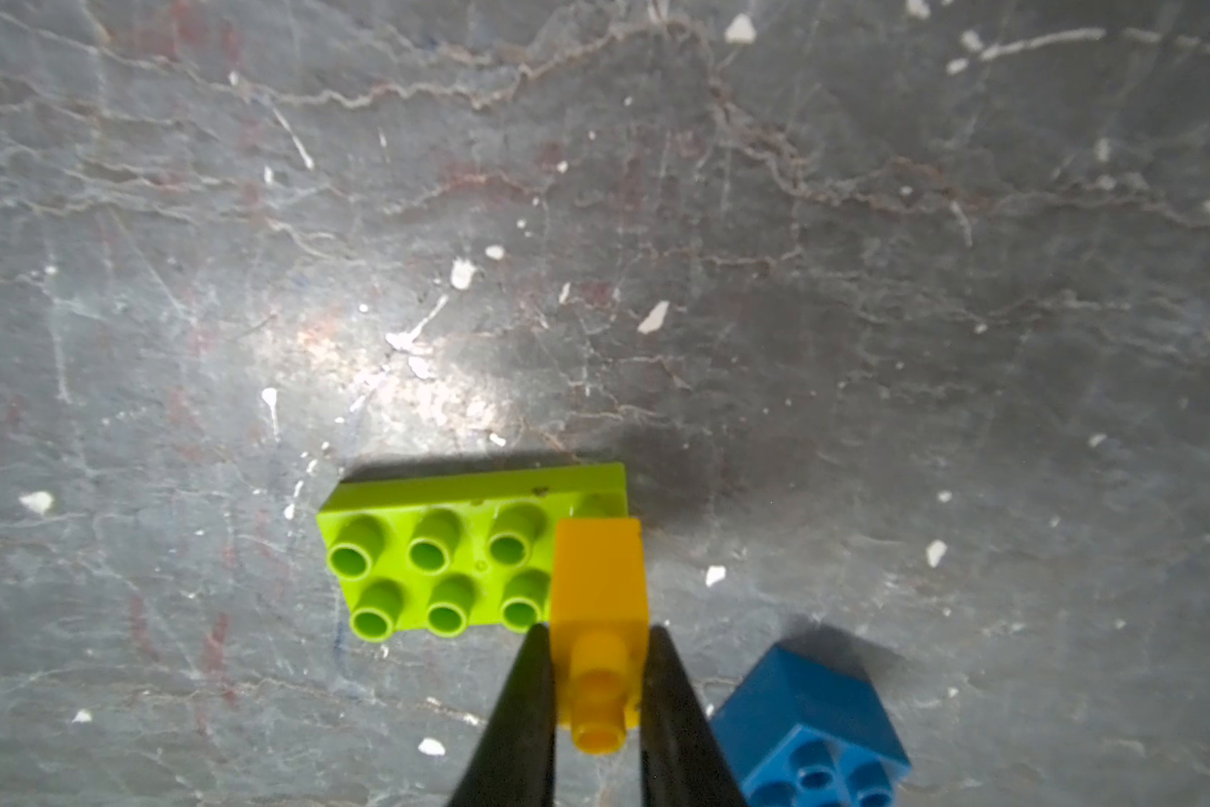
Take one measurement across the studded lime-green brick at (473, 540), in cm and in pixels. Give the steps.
True size ≈ 3.1 cm
Opposite edges: (469, 474), (480, 624)
Apparent size = sqrt((480 - 469)^2 + (624 - 474)^2) = 150 px
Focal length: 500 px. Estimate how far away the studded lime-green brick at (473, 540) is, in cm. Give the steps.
Depth = focal length * true size / apparent size = 500 * 3.1 / 150 = 10.3 cm
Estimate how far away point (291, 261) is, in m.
0.092
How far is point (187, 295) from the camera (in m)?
0.095
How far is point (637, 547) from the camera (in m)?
0.088
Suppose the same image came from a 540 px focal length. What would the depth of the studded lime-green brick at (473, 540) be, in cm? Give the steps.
Depth = focal length * true size / apparent size = 540 * 3.1 / 150 = 11.2 cm
